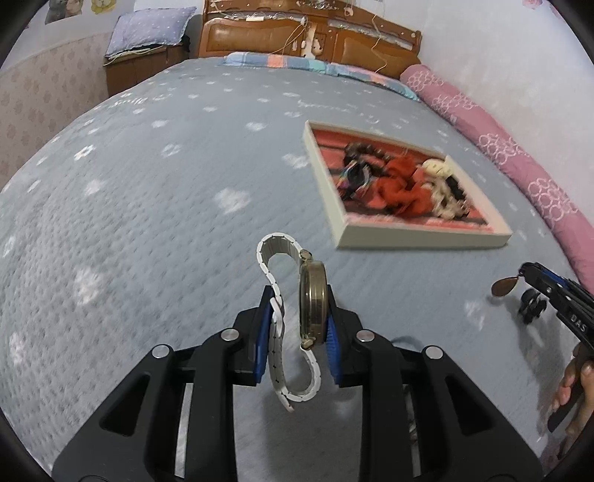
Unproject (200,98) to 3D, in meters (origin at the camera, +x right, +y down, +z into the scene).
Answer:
(-0.257, -0.368, 0.491)

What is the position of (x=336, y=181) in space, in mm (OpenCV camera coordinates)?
(51, -70, 289)

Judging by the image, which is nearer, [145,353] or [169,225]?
[145,353]

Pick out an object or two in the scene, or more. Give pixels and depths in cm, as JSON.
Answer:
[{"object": "watch", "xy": [313, 301], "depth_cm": 9.4}]

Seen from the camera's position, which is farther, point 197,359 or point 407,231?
point 407,231

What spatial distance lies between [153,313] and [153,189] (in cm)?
15.4

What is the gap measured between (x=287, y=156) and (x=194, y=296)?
0.238 metres

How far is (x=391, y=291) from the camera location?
19.3 cm

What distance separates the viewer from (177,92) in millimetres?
527

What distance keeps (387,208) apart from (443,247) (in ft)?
0.285

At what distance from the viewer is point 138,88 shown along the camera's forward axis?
0.581 meters

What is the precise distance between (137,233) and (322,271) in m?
0.185

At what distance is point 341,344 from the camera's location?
0.235ft

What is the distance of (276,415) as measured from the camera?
11.4cm

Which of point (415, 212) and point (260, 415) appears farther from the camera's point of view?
point (415, 212)

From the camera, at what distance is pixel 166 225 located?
0.197 meters

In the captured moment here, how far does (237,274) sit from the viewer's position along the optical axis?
180mm

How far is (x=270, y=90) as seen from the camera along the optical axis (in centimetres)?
61.5
